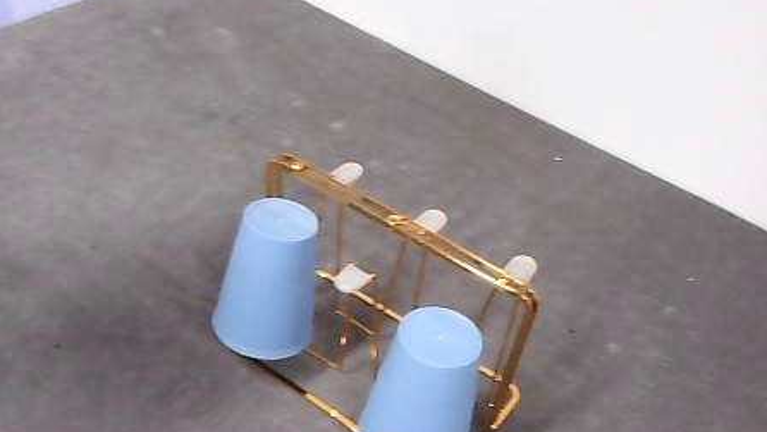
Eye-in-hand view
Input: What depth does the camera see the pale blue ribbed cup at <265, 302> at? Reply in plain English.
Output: I'd say 54.9 cm.
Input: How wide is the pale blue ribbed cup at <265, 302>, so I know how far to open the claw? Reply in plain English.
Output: 6.4 cm wide.
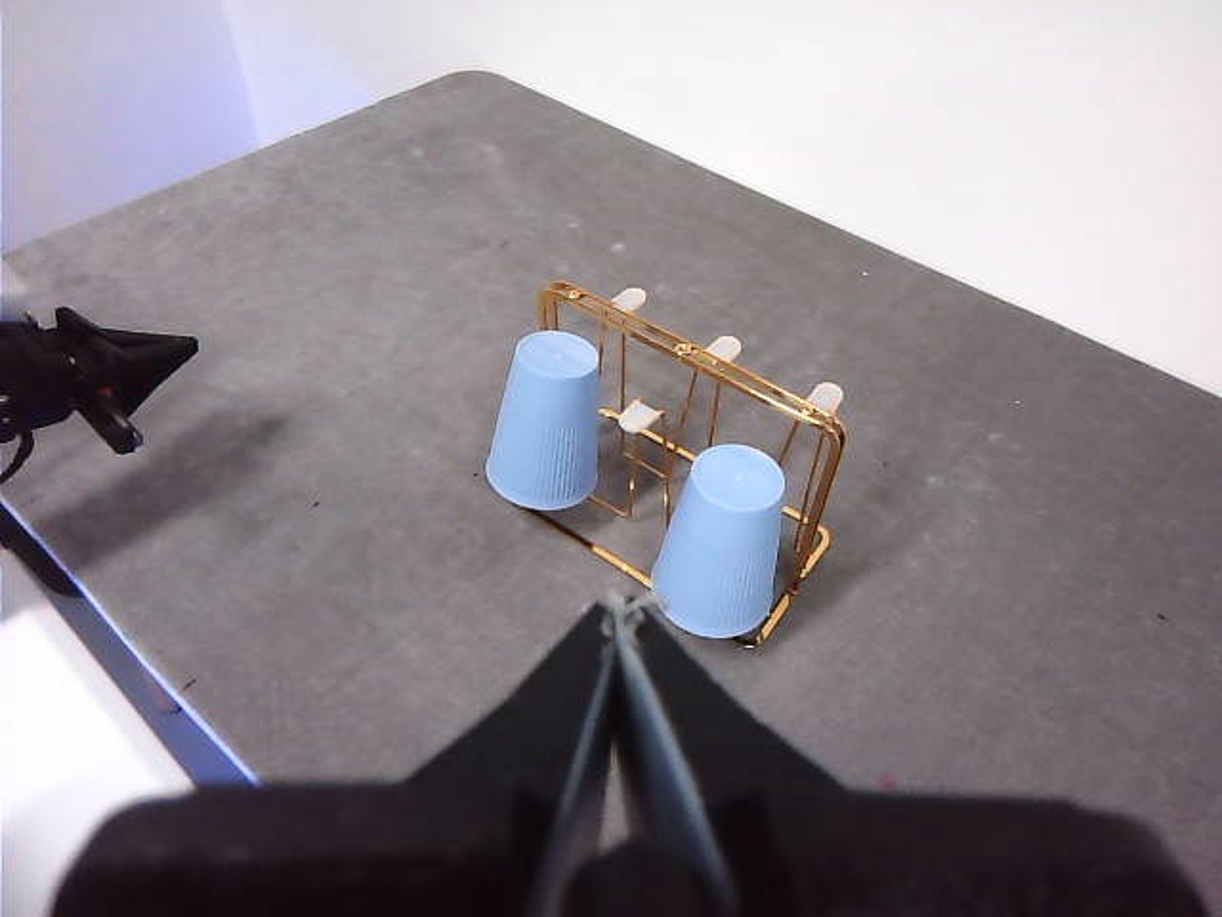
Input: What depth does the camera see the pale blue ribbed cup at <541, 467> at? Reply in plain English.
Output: I'd say 55.9 cm.
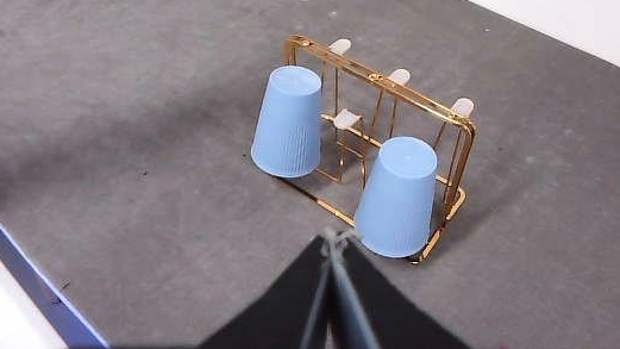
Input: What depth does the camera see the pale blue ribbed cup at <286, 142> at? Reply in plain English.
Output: I'd say 55.2 cm.
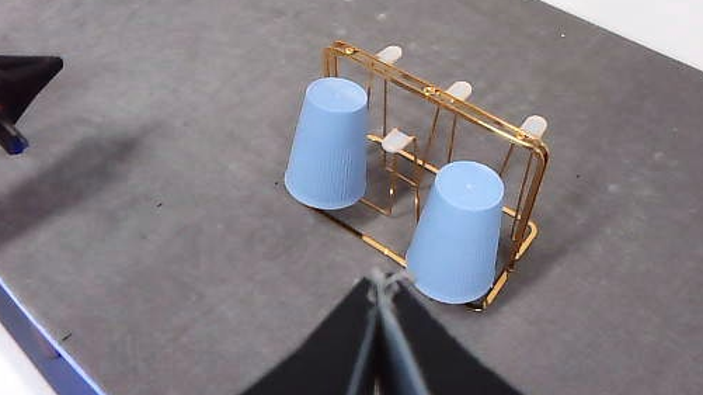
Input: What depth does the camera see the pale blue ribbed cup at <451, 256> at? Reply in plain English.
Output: I'd say 51.7 cm.
